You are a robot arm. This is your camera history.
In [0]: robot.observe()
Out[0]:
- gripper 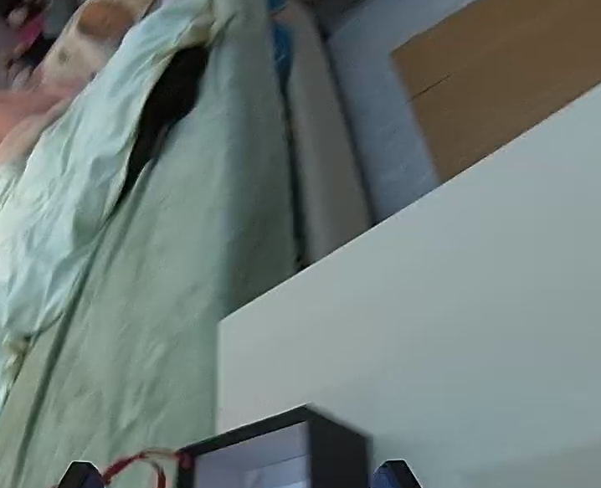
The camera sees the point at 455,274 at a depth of 0.298 m.
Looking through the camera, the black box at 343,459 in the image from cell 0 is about 0.244 m away.
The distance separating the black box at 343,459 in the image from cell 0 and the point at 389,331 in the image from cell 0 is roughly 0.091 m.
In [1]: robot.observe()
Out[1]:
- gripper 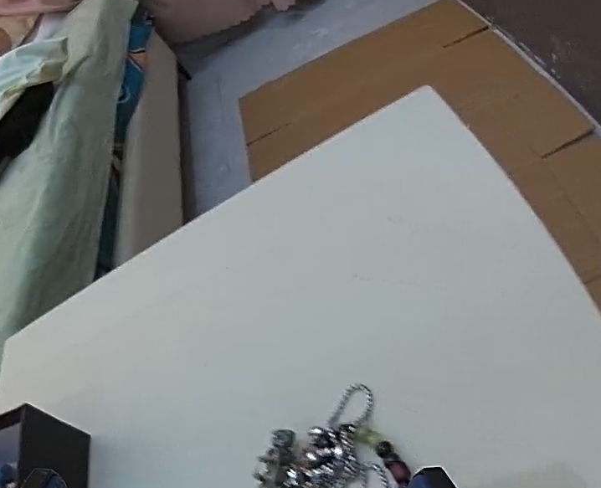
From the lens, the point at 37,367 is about 0.384 m away.
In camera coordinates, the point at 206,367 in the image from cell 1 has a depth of 0.300 m.
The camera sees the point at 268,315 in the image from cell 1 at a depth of 0.302 m.
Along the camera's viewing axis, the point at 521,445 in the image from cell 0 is 0.216 m out.
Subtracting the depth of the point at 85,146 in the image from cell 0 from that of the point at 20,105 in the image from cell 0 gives 0.717 m.
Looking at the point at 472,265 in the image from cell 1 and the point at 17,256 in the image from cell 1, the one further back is the point at 17,256 in the image from cell 1.
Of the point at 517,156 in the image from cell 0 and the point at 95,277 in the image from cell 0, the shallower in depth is the point at 517,156 in the image from cell 0.
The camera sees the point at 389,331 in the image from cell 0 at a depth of 0.309 m.
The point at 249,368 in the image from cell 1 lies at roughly 0.284 m from the camera.
